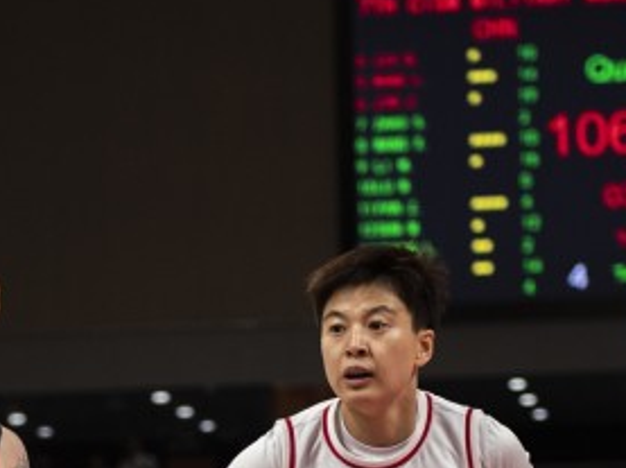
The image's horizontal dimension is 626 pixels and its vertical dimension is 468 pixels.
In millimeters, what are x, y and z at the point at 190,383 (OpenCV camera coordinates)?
(-1048, 1280, 18089)

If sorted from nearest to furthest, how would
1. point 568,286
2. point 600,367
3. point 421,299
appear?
point 421,299 → point 568,286 → point 600,367

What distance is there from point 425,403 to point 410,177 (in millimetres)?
8625

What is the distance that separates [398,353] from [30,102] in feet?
43.0

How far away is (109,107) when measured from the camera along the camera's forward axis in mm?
17695

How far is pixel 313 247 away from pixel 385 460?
41.6 feet

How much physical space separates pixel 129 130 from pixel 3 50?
132 centimetres

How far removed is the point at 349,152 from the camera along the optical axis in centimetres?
1383

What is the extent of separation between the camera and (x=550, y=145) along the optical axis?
1363cm

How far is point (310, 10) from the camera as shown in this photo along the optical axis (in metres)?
17.8

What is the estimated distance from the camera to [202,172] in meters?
17.6

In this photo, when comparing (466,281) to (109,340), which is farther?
(109,340)

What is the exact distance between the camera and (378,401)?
501 centimetres

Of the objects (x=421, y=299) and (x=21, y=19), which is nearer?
(x=421, y=299)

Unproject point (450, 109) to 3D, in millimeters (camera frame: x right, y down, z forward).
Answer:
(892, -803, 13725)

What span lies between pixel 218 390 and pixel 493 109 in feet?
21.6

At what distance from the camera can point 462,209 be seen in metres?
13.6

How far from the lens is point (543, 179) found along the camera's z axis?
44.6 feet

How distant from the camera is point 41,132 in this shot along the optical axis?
58.3ft

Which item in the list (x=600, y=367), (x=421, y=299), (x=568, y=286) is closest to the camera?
(x=421, y=299)

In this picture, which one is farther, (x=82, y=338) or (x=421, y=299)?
(x=82, y=338)

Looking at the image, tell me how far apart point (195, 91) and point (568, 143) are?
488 cm

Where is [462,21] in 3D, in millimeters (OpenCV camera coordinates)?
(972, -1383, 13853)
